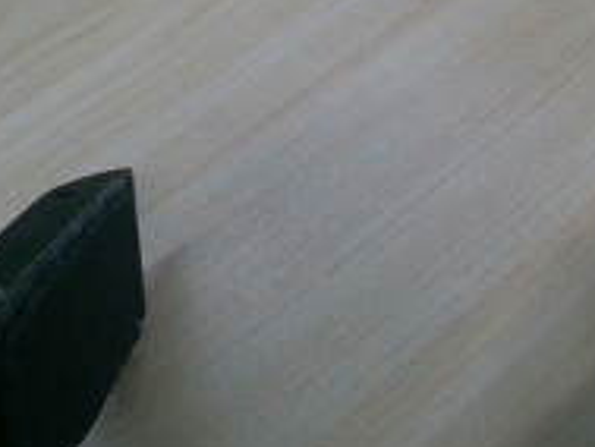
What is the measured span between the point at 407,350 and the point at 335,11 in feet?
0.216

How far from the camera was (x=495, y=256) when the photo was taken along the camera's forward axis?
10.8 cm

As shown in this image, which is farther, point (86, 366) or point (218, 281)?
point (218, 281)

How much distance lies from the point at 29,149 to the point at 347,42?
60 millimetres

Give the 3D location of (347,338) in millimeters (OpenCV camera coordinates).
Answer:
(8, 17, 105)

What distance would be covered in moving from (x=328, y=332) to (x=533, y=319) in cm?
3.1

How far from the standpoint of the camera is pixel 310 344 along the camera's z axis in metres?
0.105

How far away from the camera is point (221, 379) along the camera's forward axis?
0.104m

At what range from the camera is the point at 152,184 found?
0.384 feet

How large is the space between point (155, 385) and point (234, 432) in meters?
0.014

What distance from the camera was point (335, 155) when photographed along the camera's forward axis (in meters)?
0.117

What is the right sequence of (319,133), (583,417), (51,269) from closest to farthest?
(51,269) < (583,417) < (319,133)

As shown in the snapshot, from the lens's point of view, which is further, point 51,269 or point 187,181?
point 187,181

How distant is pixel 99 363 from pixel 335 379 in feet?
0.117

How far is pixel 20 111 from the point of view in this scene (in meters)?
0.124

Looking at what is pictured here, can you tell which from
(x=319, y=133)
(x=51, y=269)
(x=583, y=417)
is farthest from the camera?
(x=319, y=133)

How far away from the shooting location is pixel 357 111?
12.0 centimetres

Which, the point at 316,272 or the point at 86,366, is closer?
the point at 86,366

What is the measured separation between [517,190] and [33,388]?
0.258 ft

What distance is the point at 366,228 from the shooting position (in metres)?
0.111

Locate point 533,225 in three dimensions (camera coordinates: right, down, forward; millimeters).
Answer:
(39, 0, 109)

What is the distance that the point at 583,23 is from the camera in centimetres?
12.4

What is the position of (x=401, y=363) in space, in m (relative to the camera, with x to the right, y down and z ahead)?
(0.016, 0.021, 0.103)
